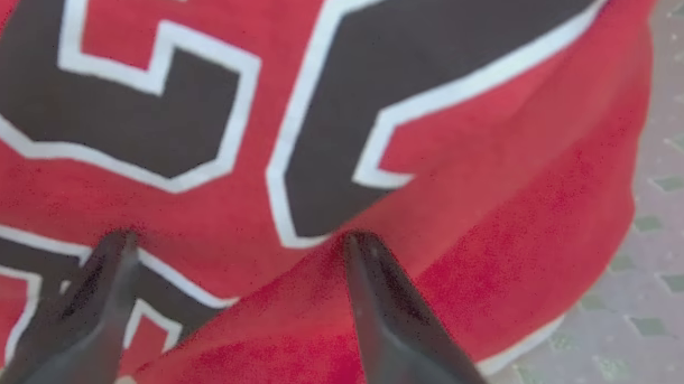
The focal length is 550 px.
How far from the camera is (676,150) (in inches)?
5.25

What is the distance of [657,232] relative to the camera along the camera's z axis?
130mm

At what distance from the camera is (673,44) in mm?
137

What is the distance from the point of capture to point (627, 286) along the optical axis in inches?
5.11

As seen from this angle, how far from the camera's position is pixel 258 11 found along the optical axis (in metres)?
0.075

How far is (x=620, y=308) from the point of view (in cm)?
12.8

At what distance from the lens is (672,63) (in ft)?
0.450

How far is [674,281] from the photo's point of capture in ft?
0.403

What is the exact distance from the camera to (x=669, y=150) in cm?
13.4
